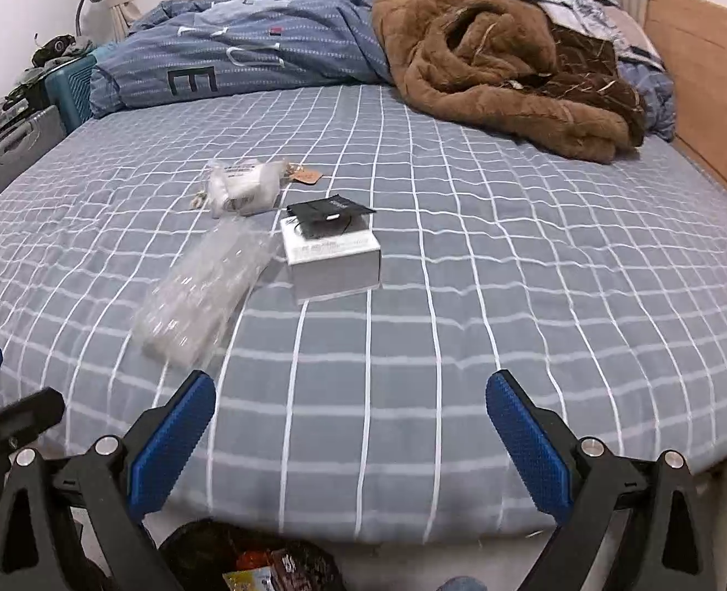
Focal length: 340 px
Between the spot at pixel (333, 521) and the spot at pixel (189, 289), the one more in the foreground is the spot at pixel (333, 521).
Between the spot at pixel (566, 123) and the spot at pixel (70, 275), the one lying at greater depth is the spot at pixel (566, 123).
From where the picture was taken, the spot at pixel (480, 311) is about twenty-six centimetres away.
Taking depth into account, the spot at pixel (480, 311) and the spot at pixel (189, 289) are twenty-two centimetres apart.
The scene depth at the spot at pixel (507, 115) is forty-nine centimetres.
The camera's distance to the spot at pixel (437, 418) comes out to twenty centimetres.
